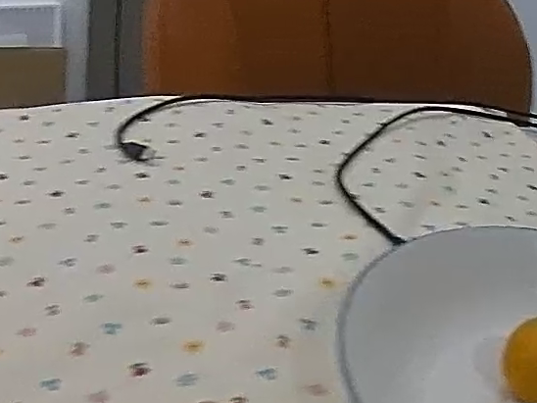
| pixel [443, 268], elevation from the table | 3.1 cm |
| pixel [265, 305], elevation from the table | 0.0 cm |
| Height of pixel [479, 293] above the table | 2.1 cm |
